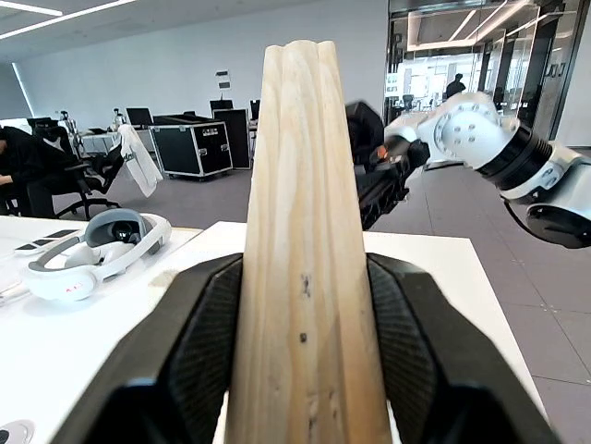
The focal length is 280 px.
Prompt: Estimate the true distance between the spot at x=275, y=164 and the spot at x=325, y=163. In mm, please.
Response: roughly 19 mm

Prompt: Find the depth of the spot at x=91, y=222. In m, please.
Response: roughly 0.664 m

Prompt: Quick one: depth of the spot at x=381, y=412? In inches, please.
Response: roughly 2.7 in

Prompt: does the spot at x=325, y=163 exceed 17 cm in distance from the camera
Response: no

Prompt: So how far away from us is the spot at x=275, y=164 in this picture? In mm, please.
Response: roughly 108 mm

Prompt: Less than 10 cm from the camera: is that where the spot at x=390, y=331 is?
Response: yes

